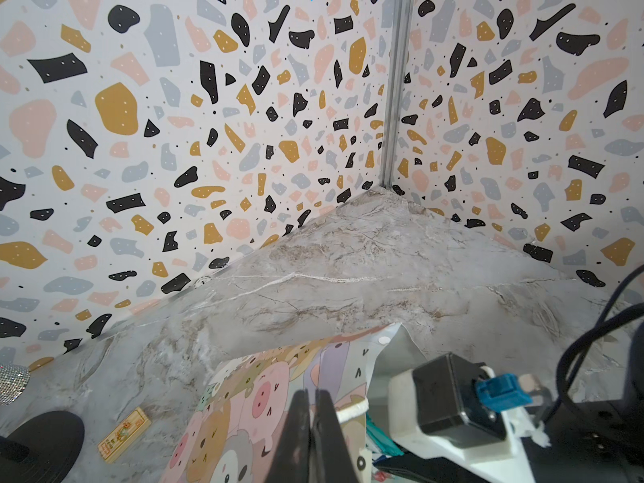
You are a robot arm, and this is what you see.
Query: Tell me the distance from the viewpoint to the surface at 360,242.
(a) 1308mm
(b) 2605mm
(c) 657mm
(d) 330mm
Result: c
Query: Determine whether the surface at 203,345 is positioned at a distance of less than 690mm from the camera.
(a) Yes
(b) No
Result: a
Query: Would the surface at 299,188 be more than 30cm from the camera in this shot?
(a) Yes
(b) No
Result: a
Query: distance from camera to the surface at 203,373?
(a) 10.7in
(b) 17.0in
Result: b
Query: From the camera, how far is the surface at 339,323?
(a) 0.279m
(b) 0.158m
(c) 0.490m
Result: c
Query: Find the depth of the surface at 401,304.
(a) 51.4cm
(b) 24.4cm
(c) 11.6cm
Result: a
